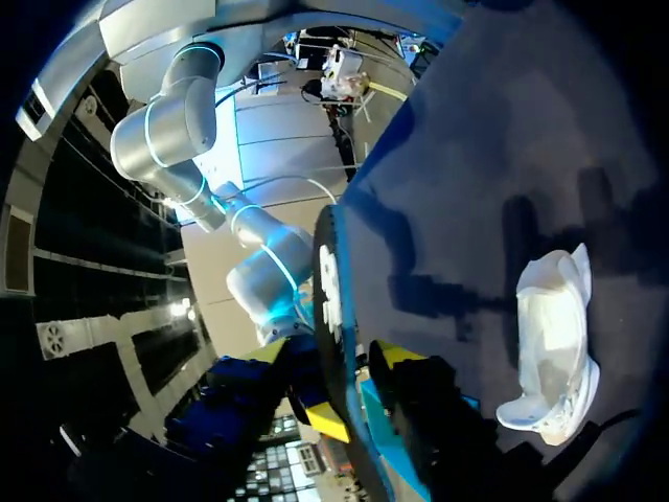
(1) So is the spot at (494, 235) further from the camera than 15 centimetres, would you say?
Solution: Yes.
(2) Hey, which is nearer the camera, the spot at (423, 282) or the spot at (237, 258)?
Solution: The spot at (423, 282).
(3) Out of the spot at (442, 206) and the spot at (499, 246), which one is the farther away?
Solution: The spot at (442, 206).
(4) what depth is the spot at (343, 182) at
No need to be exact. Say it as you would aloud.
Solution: Two hundred thirty centimetres.
